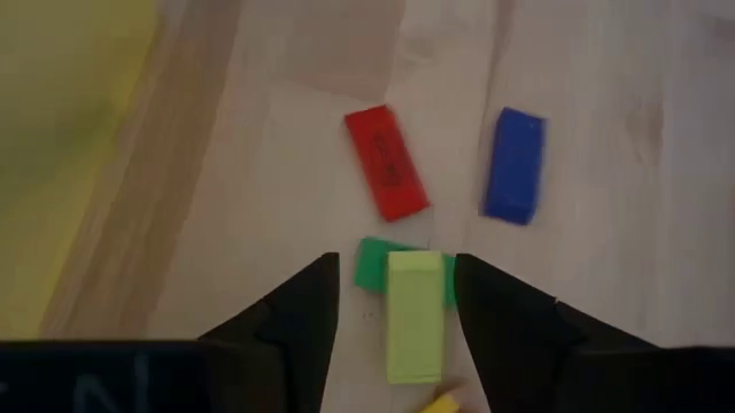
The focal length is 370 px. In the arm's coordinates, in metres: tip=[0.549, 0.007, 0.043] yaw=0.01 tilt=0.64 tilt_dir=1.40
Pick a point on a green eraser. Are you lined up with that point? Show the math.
Green eraser: pixel (415, 265)
Where the gripper would land if lowered vertically: (386, 284)
Error right in the image ≈ 0.011 m
Error up in the image ≈ 0.007 m
Image right, in the arm's axes = (cos(yaw), sin(yaw)) = (cos(0.01), sin(0.01)) = (1.000, 0.010)
Image up, in the arm's axes = (-sin(yaw), cos(yaw)) = (-0.010, 1.000)
Move = error right × image right + error up × image up = 0.011 × (1.000, 0.010) + 0.007 × (-0.010, 1.000) = (0.011, 0.007) m
Goal = tip + move = (0.549, 0.007) + (0.011, 0.007) = (0.560, 0.014) m
Length of the move = √(0.011² + 0.007²) = 0.013 m
Lined up (within 0.02 m)? 0.013 < 0.02, so yes
